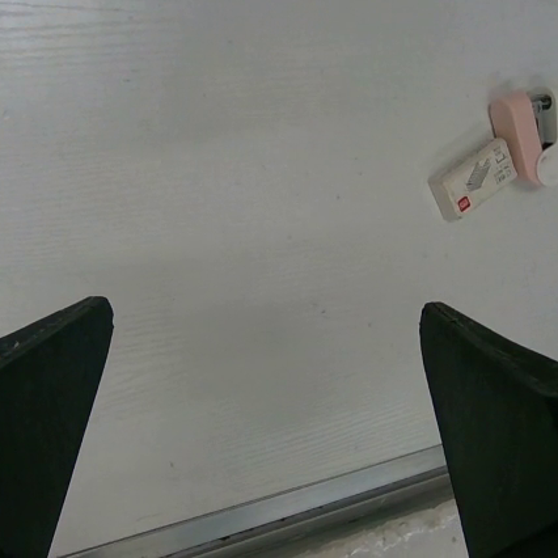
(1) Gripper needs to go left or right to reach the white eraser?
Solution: My answer: right.
